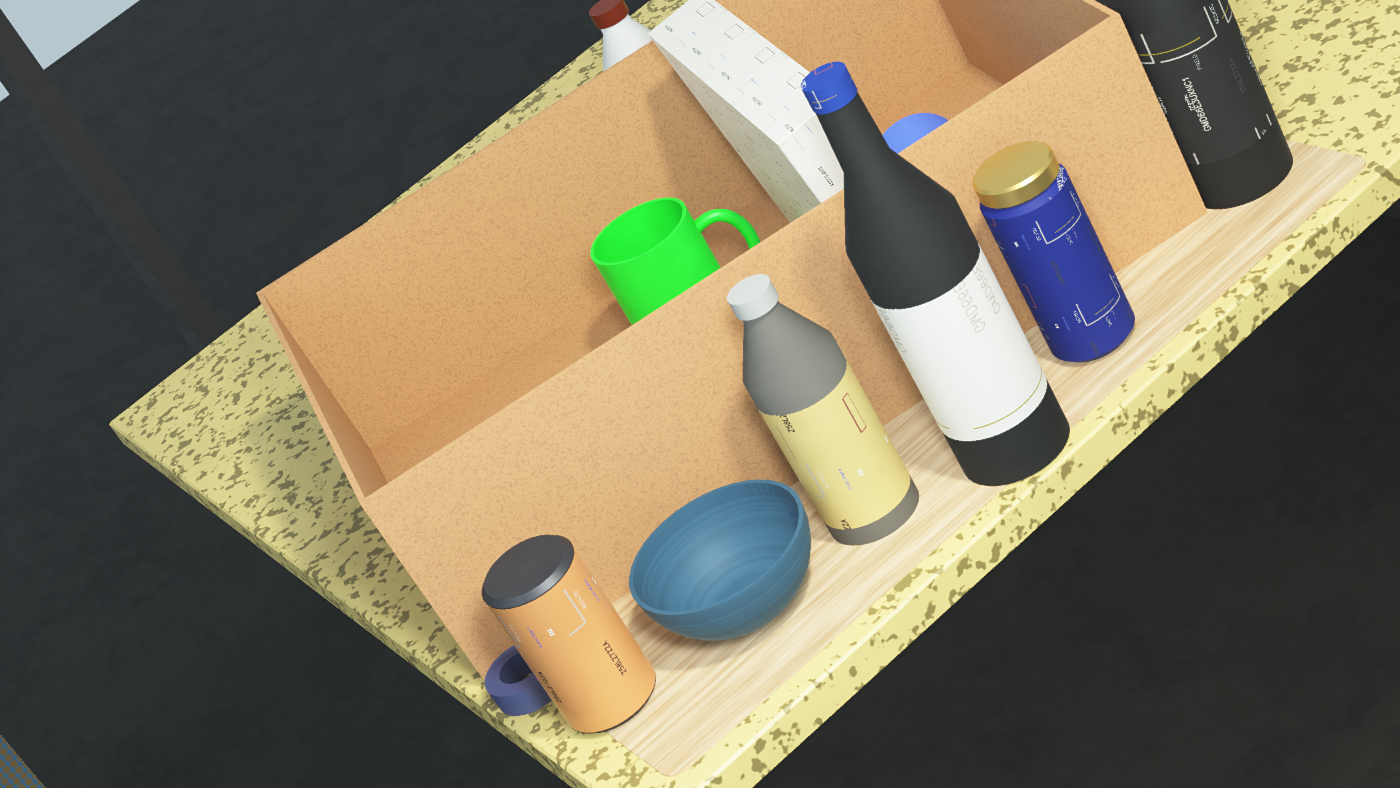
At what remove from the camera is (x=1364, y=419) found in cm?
281.1

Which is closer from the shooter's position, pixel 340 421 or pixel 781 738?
pixel 781 738

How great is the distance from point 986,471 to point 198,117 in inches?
154.43

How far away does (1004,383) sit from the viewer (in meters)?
1.619

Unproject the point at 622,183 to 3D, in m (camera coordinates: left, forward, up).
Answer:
(0.063, 2.080, 0.171)

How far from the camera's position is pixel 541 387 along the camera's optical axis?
168.3cm

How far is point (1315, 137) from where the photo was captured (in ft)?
5.945

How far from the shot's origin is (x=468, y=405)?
6.815 ft

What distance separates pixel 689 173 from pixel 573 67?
47.5 centimetres

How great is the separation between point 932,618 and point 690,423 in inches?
8.70

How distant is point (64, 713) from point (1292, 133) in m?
2.331

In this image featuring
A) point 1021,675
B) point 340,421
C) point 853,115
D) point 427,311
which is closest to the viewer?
point 853,115

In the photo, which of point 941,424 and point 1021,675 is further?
point 1021,675

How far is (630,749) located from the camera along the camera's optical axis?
1.625 metres

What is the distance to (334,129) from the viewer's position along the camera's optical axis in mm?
4919

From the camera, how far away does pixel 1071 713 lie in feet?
8.725

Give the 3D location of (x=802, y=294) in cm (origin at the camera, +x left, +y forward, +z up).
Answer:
(-6.9, 171.9, 6.7)

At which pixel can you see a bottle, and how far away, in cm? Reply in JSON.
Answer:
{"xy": [938, 298], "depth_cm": 158.0}

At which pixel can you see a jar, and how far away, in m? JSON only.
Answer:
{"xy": [1053, 252], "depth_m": 1.669}
